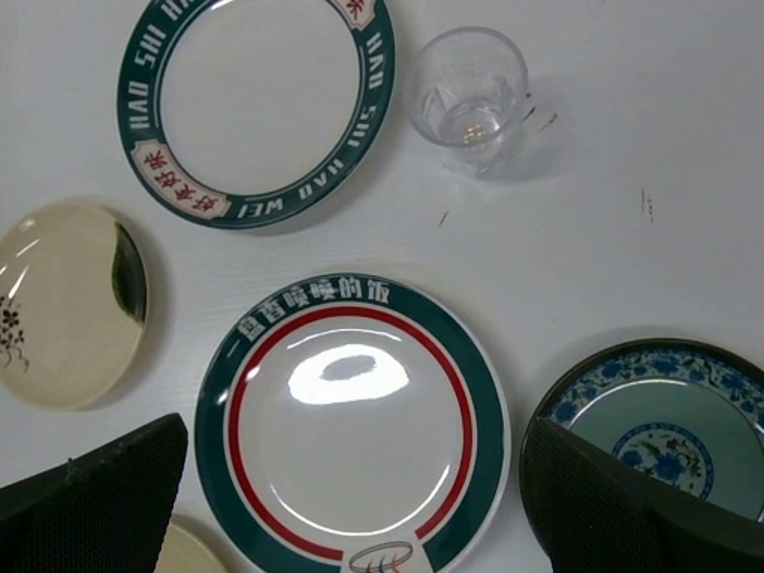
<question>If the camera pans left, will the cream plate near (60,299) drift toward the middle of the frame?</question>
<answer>yes</answer>
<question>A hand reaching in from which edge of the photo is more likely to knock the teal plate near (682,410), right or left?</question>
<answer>right</answer>
